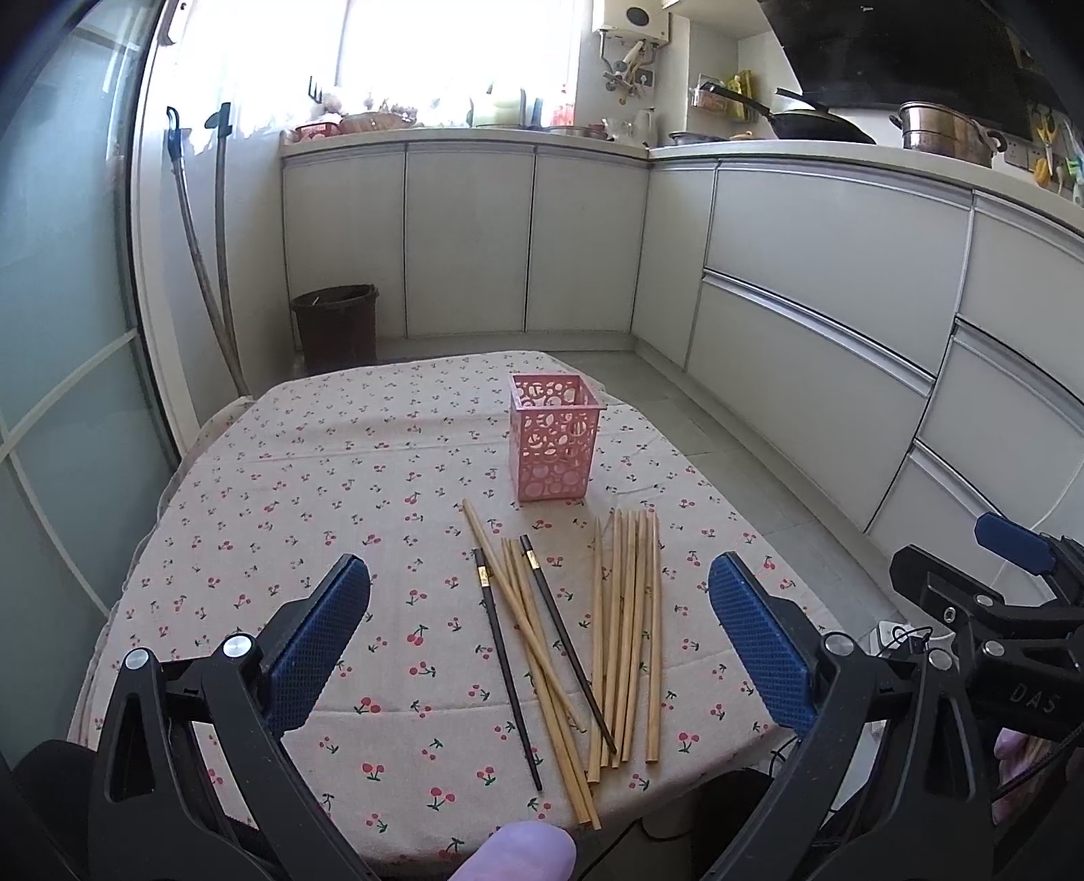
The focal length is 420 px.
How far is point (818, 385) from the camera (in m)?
0.72
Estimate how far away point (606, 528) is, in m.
0.38
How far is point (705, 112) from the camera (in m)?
1.25
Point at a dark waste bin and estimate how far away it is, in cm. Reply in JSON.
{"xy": [337, 319], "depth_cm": 96.1}
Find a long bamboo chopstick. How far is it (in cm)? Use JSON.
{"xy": [498, 564], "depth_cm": 32.0}
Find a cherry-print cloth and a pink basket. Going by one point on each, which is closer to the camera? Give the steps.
Cherry-print cloth: pixel (363, 463), depth ≈ 43.3 cm
Pink basket: pixel (555, 411), depth ≈ 35.0 cm
Compare the depths: 35.0 < 43.3
Closer: pink basket
